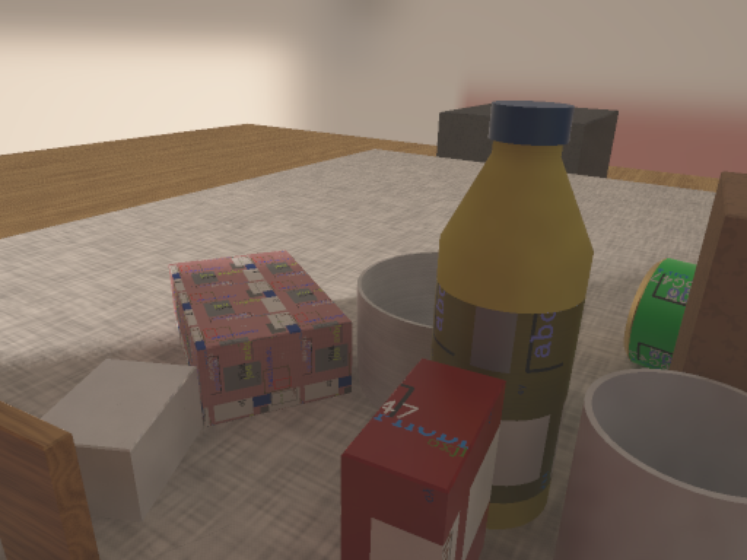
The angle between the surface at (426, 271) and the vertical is 0°.
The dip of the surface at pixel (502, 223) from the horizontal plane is 64°.
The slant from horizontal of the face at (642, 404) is 90°.
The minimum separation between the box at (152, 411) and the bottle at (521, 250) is 4.8 in.
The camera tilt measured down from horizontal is 22°.
